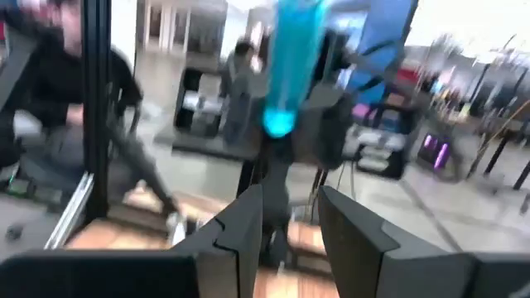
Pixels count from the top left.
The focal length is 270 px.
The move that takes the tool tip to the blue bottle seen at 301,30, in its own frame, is 0.2 in to the right, 2.5 in up and 0.9 in forward.
